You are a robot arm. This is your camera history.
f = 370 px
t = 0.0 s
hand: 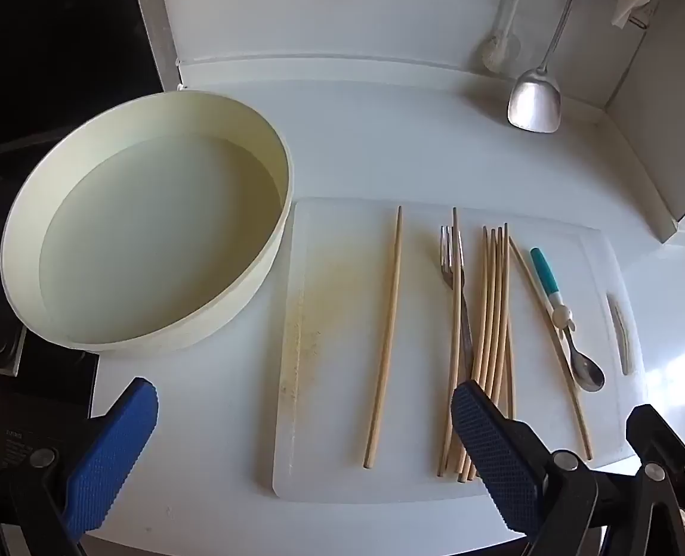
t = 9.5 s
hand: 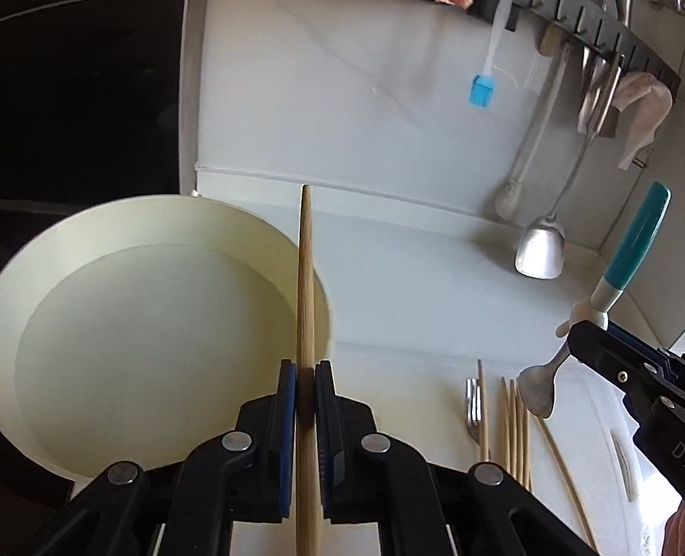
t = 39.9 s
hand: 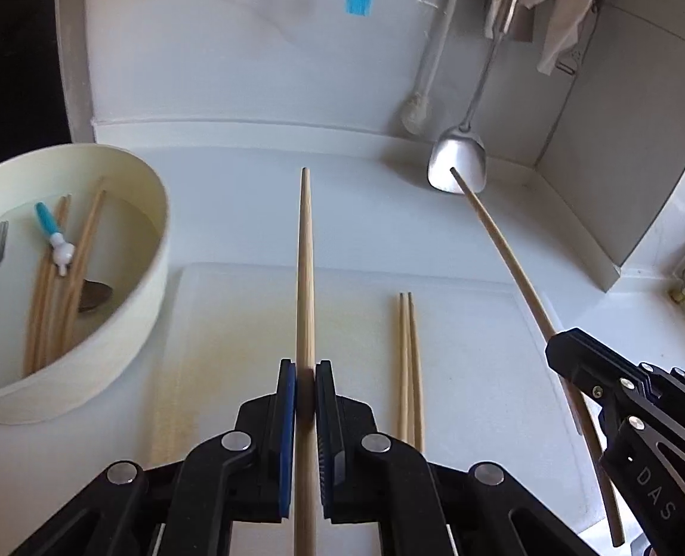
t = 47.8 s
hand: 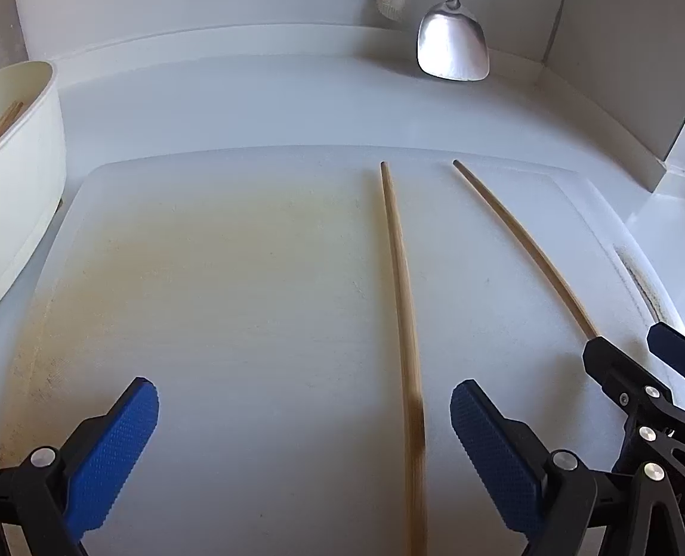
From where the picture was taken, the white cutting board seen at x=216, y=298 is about 14.5 cm away.
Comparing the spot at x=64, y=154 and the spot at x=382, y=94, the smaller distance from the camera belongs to the spot at x=64, y=154.
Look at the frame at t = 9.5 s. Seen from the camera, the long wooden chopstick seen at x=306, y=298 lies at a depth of 15.3 cm.
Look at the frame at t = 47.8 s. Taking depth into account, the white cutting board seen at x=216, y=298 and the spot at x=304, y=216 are 6.4 cm apart.
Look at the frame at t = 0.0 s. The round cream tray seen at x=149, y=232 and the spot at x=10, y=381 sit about 22.4 cm from each other.
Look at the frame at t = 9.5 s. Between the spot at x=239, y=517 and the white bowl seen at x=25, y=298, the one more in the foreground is the spot at x=239, y=517.
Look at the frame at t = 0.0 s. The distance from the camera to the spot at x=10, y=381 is 24.5 cm.
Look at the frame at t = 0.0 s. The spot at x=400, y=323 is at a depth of 30.5 cm.
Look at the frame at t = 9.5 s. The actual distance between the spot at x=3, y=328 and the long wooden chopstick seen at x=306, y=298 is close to 26.9 cm.
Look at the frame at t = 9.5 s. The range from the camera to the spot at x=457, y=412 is 30.8 cm.
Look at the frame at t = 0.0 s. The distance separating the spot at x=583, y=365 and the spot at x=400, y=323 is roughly 18.4 cm.
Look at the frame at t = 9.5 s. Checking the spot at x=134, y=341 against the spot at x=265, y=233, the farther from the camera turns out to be the spot at x=265, y=233.
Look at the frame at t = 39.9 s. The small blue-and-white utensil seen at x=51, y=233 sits 24.9 cm from the camera.
